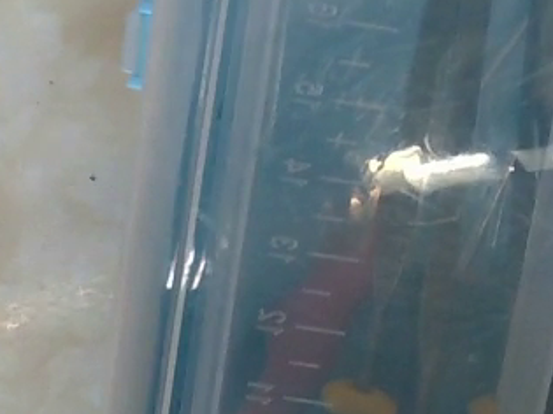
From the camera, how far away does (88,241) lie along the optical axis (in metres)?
0.219

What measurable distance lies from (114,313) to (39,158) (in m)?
0.054

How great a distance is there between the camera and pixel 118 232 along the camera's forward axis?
0.218 m

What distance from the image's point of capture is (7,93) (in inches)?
8.46

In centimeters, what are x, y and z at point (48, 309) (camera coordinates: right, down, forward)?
(-7.3, 3.3, 22.1)

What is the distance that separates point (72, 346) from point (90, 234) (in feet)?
0.121

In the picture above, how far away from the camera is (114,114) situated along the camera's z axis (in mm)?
215

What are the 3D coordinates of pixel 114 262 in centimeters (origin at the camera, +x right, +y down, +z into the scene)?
(-5.1, 1.8, 21.9)

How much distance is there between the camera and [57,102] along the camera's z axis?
0.705ft

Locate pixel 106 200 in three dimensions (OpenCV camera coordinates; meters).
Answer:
(-0.053, -0.002, 0.218)

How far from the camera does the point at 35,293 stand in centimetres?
22.1

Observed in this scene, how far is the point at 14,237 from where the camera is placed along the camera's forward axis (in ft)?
0.719

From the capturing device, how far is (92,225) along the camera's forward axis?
0.716ft

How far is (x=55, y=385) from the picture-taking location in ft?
0.733
